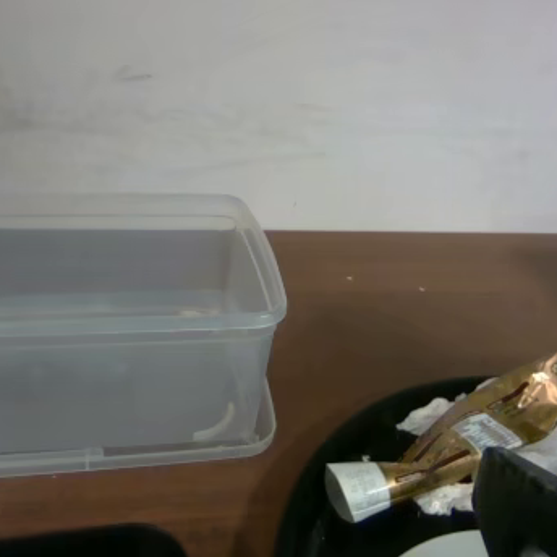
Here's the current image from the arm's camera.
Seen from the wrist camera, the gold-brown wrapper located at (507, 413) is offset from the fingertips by 0.165 metres to the right.
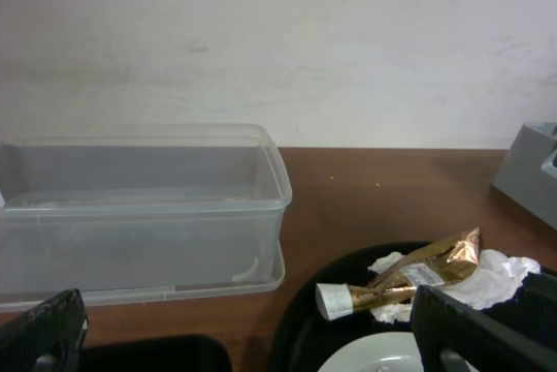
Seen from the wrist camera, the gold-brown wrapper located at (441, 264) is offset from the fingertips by 0.172 metres to the right.
